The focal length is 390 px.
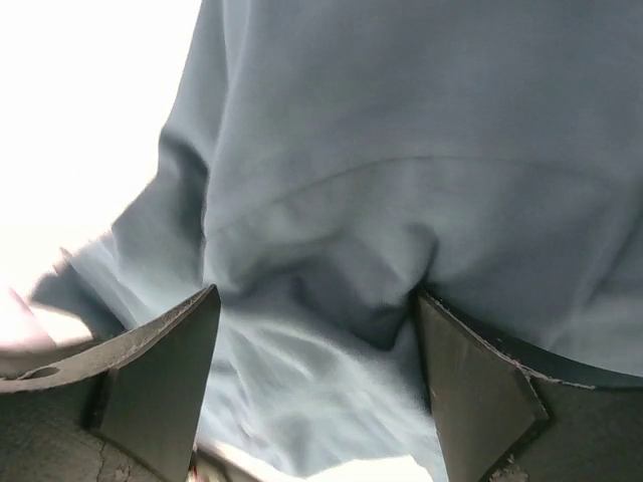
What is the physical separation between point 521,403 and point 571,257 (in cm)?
5.6

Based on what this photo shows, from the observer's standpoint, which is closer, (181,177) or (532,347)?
(532,347)

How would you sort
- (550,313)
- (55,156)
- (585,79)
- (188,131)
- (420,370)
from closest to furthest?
(585,79), (550,313), (420,370), (188,131), (55,156)

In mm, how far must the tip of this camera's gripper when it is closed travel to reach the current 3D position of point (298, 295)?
8

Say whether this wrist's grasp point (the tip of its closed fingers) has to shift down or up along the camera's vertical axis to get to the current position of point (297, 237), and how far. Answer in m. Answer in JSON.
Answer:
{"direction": "up", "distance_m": 0.022}

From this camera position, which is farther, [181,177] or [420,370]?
[181,177]

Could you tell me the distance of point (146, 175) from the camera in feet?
0.683

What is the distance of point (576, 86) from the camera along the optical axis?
0.294ft

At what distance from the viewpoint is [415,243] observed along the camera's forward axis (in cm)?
12.1

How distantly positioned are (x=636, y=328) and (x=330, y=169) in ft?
0.323

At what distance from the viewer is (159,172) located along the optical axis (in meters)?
0.184

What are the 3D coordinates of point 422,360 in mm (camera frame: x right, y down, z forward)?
(36, 42, 137)

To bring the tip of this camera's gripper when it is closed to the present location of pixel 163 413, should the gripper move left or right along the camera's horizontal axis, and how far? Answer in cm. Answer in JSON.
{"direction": "left", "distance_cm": 3.6}

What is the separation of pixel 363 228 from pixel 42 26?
0.608 feet

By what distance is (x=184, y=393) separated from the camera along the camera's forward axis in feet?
0.362

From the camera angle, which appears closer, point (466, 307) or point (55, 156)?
point (466, 307)

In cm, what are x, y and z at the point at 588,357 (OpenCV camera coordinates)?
(8.1, 3.5, 11.7)

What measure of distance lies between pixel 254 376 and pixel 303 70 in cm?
13.0

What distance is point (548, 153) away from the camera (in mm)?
97

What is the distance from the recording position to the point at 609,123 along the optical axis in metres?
0.090

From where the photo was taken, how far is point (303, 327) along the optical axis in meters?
0.141

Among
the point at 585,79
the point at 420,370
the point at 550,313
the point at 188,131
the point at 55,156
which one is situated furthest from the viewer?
the point at 55,156

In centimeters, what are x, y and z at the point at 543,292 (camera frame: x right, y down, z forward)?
(6.5, 1.5, 11.3)

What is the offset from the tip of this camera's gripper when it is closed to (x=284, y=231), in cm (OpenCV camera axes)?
(-1.0, -2.4, -1.2)

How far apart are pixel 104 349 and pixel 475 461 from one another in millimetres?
89

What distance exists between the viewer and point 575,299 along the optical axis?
0.110 meters
